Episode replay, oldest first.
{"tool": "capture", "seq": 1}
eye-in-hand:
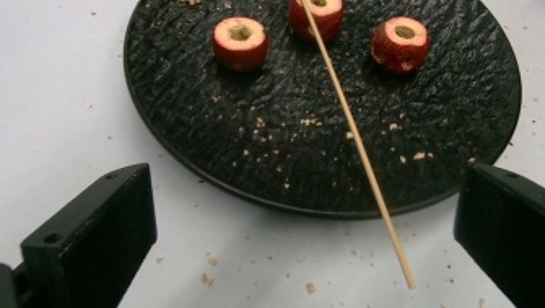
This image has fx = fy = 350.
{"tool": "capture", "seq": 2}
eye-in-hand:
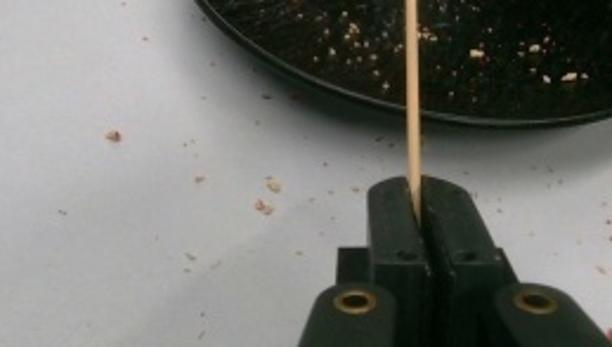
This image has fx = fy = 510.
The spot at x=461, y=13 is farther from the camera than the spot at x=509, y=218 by 5 centimeters.
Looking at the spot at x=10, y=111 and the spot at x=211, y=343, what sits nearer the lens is the spot at x=211, y=343.
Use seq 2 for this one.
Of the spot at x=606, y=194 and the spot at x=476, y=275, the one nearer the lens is the spot at x=476, y=275.
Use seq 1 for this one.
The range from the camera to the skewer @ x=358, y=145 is 17 centimeters.
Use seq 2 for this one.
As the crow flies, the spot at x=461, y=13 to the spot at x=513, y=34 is 2 centimeters.
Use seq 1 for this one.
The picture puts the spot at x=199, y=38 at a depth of 20 centimeters.
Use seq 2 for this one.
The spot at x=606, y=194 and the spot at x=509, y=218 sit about 4 centimeters from each other.
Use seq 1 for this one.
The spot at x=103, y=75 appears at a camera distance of 20 centimeters.
